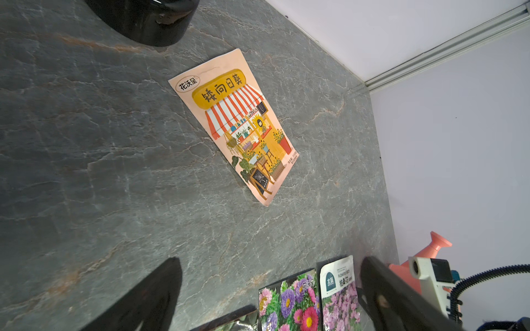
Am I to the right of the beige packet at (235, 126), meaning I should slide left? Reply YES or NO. YES.
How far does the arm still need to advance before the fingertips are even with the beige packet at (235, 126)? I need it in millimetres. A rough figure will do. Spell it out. One hundred sixty-five millimetres.
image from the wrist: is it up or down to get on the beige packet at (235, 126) Up.
